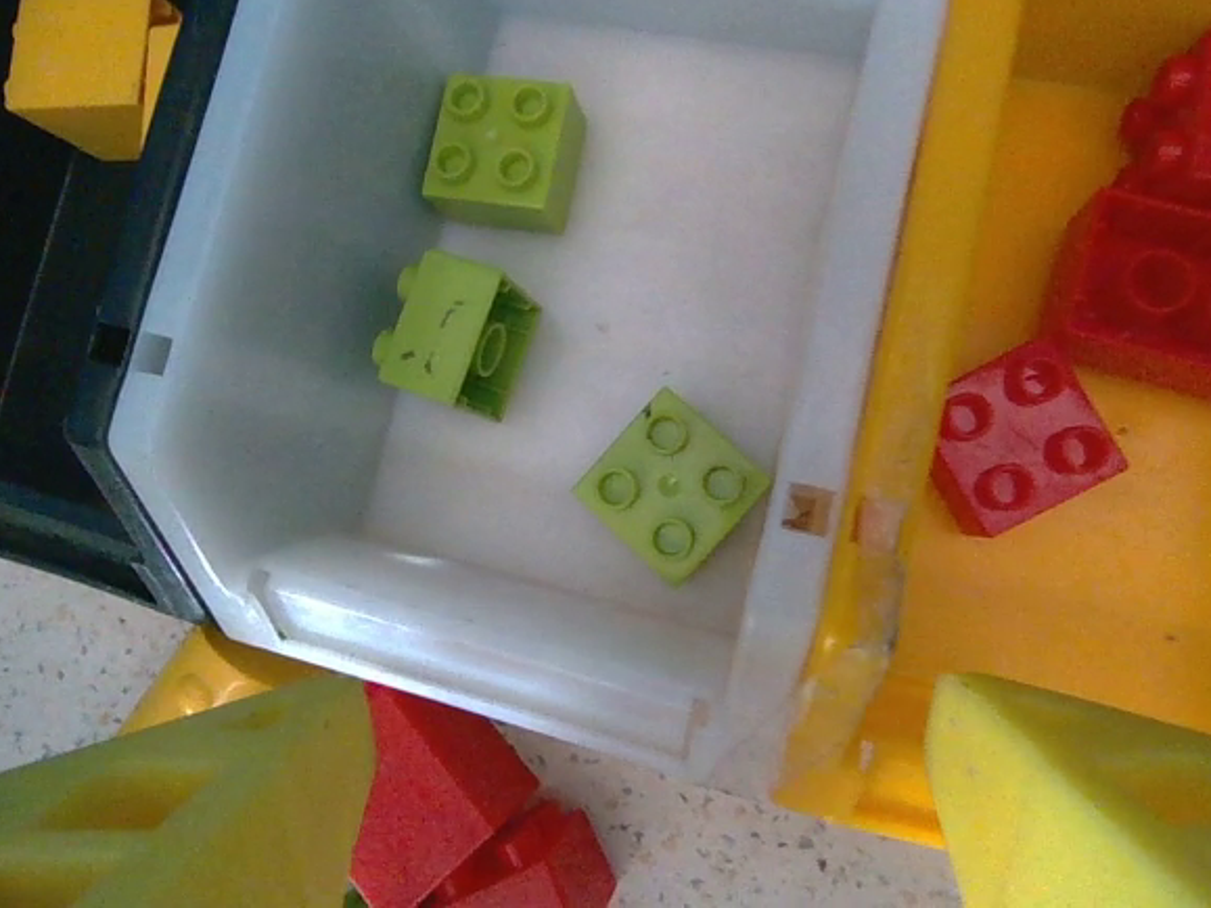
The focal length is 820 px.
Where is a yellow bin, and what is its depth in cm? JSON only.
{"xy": [1145, 599], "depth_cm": 17.5}
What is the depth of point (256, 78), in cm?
14.3
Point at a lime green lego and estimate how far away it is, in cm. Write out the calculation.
Pixel: (509, 143)
Opposite edges: (493, 226), (516, 80)
Span in the image = sqrt((516 - 493)^2 + (226 - 80)^2) = 148 px
Physical span ≈ 3.5 cm
Depth = focal length * physical span / span in the image = 820 * 3.5 / 148 = 19.4 cm
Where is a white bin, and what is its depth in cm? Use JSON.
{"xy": [364, 530], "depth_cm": 20.7}
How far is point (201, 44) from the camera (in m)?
0.146
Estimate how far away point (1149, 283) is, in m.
0.164
